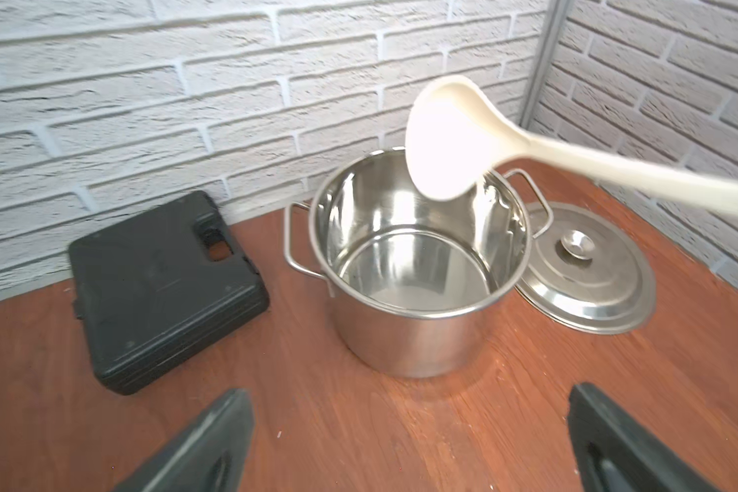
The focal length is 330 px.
Measure the gap from the fingertips to the black case at pixel <159, 300>. Report lengths in mm. Roughly is fine. 449 millimeters
